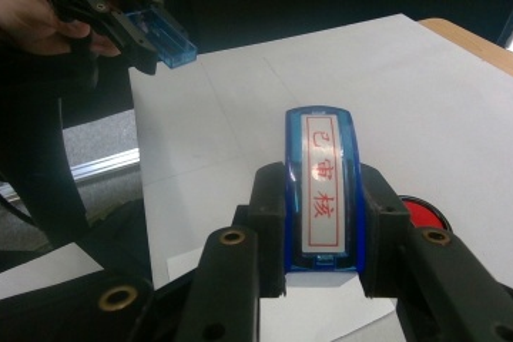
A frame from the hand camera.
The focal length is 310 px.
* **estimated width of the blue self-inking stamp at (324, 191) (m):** 0.021
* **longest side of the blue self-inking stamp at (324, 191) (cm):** 5.3
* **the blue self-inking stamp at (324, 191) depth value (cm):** 8.9
